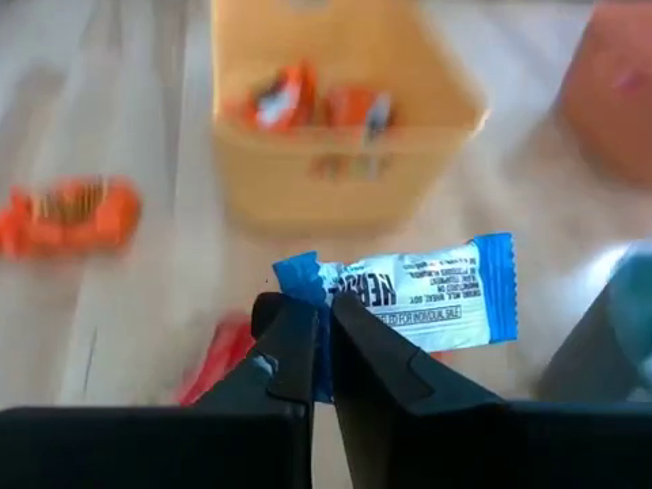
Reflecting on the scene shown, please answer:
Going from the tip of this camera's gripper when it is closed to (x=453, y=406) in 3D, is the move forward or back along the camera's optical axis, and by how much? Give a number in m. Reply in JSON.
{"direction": "back", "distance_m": 0.051}

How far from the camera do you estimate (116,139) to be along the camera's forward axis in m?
0.29

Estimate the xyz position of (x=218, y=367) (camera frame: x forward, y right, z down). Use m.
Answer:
(0.186, -0.047, 0.053)

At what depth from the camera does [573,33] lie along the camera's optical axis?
0.49 meters

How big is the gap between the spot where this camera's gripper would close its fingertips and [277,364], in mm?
42

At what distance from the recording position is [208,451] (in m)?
0.03

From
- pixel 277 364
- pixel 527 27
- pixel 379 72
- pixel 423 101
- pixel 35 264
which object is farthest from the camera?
pixel 527 27

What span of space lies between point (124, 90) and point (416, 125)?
0.22 metres

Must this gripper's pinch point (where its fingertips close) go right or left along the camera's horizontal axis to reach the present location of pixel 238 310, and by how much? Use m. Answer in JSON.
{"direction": "left", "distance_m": 0.046}

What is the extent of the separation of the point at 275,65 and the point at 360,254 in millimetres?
195

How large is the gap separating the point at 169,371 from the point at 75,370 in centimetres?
4.3

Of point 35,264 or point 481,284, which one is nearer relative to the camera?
point 481,284

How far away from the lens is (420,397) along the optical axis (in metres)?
0.06

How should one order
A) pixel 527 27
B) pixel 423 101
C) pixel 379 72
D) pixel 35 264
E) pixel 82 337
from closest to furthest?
pixel 82 337 → pixel 35 264 → pixel 423 101 → pixel 379 72 → pixel 527 27

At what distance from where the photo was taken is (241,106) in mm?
309

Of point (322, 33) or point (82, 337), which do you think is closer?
point (82, 337)

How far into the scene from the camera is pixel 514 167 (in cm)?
33.2

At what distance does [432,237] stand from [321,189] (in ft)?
0.29

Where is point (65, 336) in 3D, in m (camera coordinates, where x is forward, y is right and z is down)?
(0.203, -0.126, 0.044)

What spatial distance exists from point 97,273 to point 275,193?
105 mm

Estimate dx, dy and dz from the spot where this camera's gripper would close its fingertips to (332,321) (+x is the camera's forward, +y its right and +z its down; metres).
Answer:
(-0.016, 0.000, -0.001)

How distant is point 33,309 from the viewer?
20.8 cm

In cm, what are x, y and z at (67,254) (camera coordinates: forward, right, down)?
(23.0, -14.2, 0.6)

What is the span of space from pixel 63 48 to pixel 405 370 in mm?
413

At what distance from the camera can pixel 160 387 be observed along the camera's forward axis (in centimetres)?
19.6

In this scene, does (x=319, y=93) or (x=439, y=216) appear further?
(x=319, y=93)

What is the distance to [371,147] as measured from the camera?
20.5 centimetres
